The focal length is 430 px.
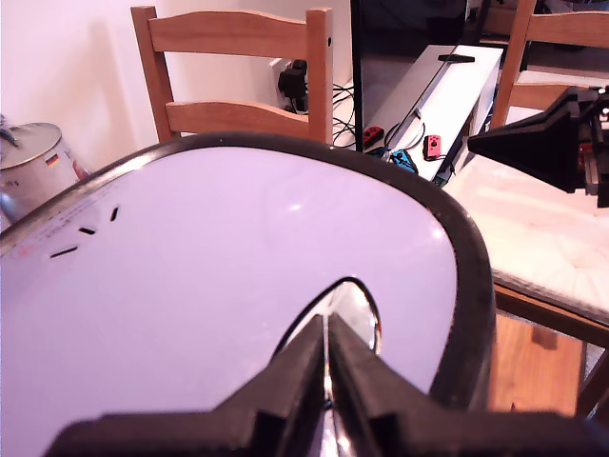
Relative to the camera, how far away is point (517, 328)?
0.315 m

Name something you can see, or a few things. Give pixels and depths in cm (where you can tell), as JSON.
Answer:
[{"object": "glossy lid", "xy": [228, 285]}, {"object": "metal button", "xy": [354, 308]}, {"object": "wooden chair", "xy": [238, 70]}, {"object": "white low cabinet", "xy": [438, 90], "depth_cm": 101.6}]

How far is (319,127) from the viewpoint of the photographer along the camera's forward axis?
557 millimetres

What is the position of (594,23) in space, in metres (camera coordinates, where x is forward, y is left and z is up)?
(0.632, -0.421, 0.299)

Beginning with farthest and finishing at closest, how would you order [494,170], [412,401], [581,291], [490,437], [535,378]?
[494,170], [581,291], [535,378], [412,401], [490,437]

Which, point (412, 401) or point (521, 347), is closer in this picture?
point (412, 401)

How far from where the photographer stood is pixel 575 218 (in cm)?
63.7

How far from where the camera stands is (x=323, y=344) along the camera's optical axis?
113 millimetres

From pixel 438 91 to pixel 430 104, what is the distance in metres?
0.063

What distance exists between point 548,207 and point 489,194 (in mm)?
85

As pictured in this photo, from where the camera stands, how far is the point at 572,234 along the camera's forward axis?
2.015ft

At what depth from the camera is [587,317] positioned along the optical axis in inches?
20.51

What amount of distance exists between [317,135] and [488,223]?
294mm

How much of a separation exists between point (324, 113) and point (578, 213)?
0.412 meters

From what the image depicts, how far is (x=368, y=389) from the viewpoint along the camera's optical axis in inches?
3.38

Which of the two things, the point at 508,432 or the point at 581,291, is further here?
the point at 581,291

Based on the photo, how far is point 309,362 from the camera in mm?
99

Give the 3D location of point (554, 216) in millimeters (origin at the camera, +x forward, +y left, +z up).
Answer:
(644, -366, 14)
